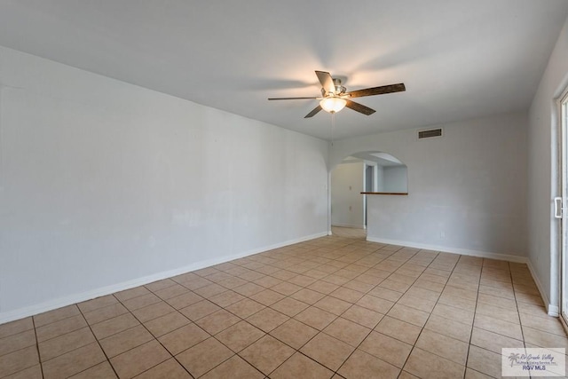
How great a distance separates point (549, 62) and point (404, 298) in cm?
279

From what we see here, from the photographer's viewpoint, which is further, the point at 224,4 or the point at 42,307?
the point at 42,307

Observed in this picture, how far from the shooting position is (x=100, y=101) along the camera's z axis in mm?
2814

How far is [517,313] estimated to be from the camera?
93.6 inches

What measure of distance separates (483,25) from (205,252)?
411 centimetres

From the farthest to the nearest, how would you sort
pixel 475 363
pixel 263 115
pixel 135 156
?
pixel 263 115 > pixel 135 156 > pixel 475 363

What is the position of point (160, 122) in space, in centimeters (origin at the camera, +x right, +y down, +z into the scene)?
(-169, -91, 332)

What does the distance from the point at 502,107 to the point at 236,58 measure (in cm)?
416

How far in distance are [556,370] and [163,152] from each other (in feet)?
14.0

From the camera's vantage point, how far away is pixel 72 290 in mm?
2613

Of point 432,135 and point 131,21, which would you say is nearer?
point 131,21

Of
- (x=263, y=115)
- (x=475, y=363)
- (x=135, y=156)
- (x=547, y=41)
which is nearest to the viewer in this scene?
(x=475, y=363)

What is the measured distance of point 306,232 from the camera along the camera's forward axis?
5.84m

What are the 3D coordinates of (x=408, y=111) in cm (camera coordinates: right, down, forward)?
(204, -128, 398)

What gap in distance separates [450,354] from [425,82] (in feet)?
9.19

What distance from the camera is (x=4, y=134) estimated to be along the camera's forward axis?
2.27 m

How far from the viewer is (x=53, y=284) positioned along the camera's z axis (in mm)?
2504

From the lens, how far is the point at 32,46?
226cm

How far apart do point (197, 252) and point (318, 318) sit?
220 cm

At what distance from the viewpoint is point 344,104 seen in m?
2.80

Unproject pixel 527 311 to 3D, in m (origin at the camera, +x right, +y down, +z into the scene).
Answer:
(2.41, 1.21, 2.40)

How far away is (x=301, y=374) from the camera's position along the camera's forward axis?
5.32 feet

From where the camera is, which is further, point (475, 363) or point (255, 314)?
point (255, 314)
